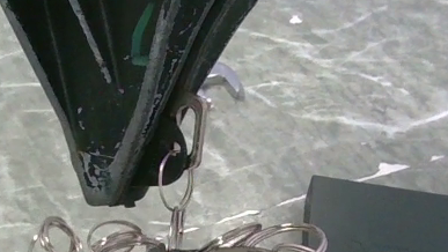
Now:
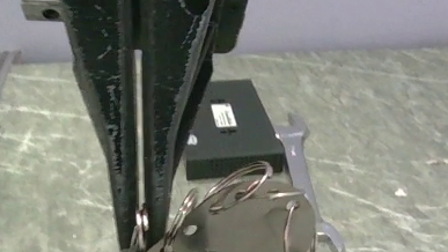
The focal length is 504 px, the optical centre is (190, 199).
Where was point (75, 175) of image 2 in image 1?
out of view
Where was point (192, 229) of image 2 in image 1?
moved
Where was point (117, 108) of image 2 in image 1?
moved
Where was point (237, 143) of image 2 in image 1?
out of view
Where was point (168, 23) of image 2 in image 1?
moved
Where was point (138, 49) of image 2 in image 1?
moved
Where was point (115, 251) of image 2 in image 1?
out of view
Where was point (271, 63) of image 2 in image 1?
out of view
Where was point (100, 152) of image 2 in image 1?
out of view
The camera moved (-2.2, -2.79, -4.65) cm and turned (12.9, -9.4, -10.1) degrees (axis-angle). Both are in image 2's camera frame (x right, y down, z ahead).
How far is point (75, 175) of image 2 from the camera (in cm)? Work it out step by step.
Match in image 1: out of view, so can't triangulate
Depth by eye: about 51.5 cm
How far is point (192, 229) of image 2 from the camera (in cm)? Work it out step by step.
Match in image 1: it moved, so can't triangulate
Depth by eye: about 14.9 cm
